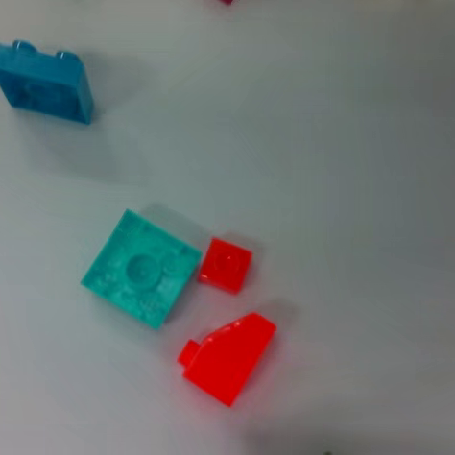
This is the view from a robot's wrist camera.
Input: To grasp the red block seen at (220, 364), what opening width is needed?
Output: 1.9 centimeters
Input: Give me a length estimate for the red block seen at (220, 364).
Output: 2.9 centimeters
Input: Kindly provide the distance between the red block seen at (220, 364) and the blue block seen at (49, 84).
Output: 11.3 centimeters
